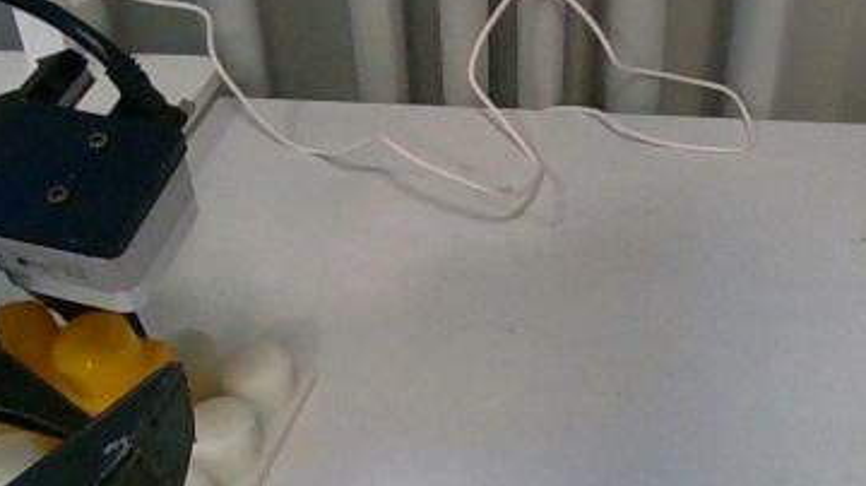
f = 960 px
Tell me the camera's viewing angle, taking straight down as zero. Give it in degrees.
55
